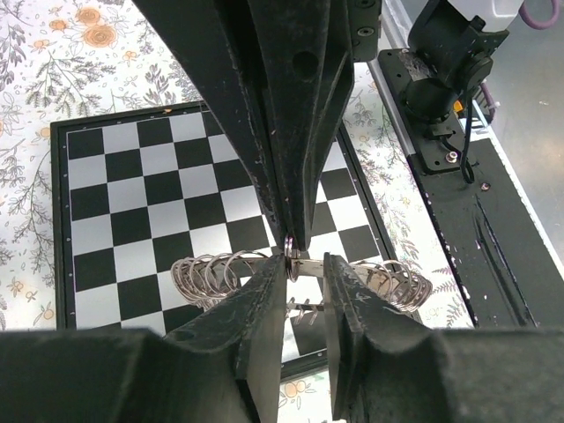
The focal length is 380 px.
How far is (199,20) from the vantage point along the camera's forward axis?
9.6cm

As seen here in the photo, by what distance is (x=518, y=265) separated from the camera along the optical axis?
0.399 m

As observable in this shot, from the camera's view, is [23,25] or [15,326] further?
[23,25]

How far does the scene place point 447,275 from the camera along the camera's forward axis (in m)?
0.395

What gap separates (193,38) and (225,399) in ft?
0.284

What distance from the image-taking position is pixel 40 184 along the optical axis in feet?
1.367

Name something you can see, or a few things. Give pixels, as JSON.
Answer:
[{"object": "keyring", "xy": [210, 274]}]

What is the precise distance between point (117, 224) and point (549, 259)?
0.465m

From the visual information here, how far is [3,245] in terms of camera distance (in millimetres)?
386

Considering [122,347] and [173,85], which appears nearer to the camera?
[122,347]

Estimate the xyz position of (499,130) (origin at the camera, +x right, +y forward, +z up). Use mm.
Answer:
(290, 482, 108)

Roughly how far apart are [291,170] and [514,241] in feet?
1.284

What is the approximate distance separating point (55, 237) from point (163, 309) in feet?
0.411

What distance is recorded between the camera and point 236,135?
122 millimetres

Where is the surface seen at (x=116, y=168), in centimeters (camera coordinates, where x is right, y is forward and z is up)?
(-17.0, 40.5, 4.4)

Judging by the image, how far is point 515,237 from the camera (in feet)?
1.359

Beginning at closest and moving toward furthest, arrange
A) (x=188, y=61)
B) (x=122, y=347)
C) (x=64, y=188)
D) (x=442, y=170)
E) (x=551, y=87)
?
(x=122, y=347), (x=188, y=61), (x=64, y=188), (x=442, y=170), (x=551, y=87)

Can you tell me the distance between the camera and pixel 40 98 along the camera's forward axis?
463 millimetres
